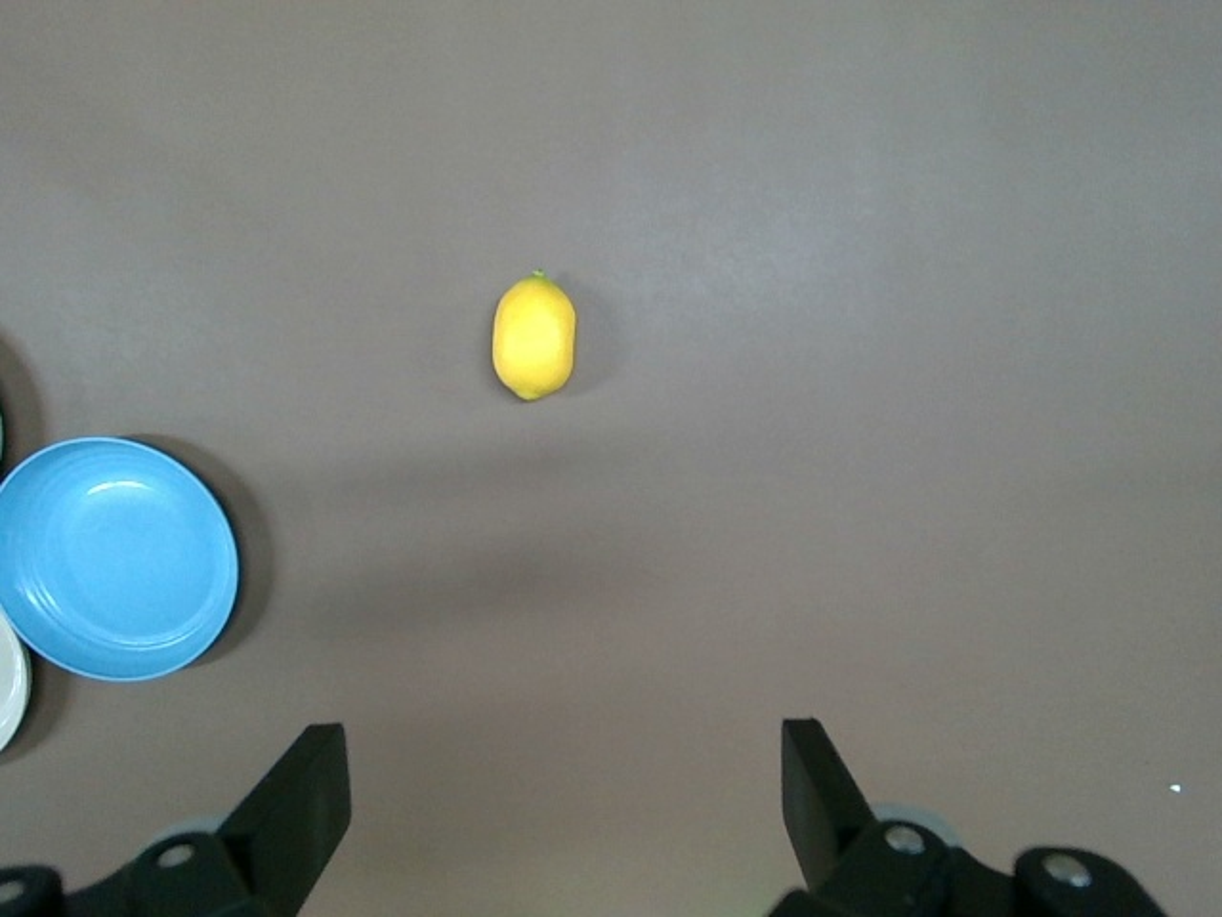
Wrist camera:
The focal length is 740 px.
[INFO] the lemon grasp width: 0.06 meters
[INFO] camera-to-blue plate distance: 0.59 meters
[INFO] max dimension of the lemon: 0.09 meters
